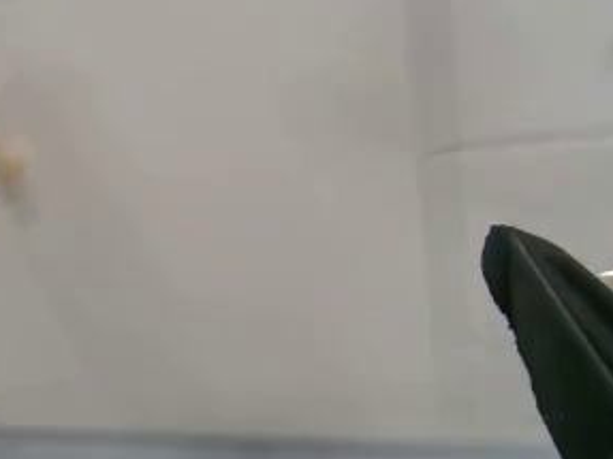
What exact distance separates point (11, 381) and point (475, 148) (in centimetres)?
64.4

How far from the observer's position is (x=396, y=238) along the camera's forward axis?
0.660 metres

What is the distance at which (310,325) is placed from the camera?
754mm

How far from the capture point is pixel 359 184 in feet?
2.034

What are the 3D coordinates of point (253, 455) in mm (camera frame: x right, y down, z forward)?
(-79, 327, 999)

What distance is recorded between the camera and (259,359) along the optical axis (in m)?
0.802

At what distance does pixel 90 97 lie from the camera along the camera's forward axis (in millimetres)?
562

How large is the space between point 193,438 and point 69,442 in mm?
208

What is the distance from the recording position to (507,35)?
20.61 inches

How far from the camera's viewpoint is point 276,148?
594 mm

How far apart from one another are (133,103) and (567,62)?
1.061ft

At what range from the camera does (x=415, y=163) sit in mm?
602

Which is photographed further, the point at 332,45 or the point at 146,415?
the point at 146,415

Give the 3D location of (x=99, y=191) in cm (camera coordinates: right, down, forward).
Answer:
(-19.4, -3.7, 63.2)

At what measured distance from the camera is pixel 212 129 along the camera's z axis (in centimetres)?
58.2

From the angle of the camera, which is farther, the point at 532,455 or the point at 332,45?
the point at 532,455

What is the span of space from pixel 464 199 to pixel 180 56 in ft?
0.880

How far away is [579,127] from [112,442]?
801 mm

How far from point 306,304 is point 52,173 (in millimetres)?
288

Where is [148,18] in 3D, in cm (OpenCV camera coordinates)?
(-11.9, -15.8, 51.4)
